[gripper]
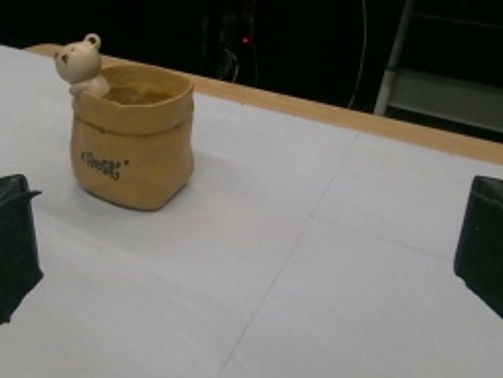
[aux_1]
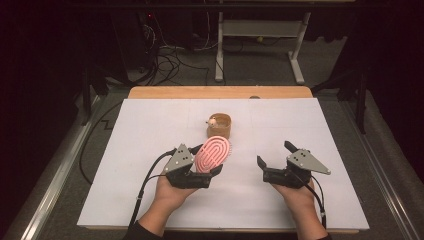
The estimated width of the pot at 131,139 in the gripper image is 0.077 metres.
